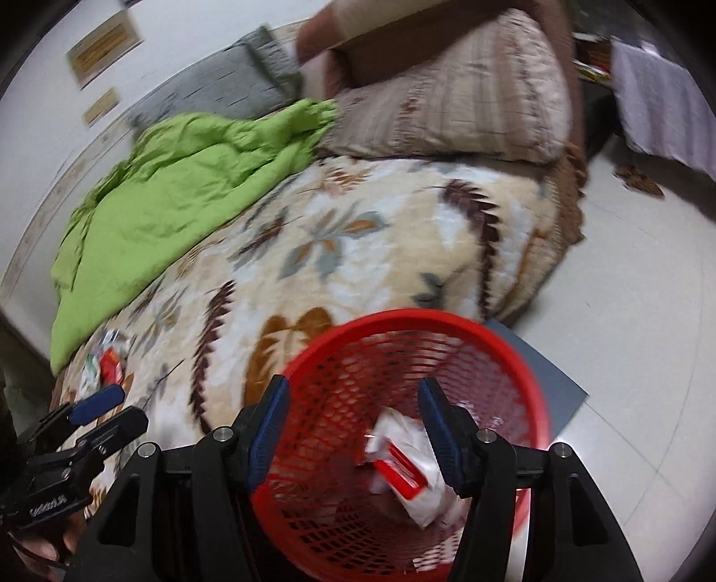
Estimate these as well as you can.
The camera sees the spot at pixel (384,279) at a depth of 10.9 in.
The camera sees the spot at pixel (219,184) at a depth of 26.6 in.
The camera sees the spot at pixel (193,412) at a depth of 9.7 in.
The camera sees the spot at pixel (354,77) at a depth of 27.7 in.
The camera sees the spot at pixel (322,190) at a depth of 19.0 in.
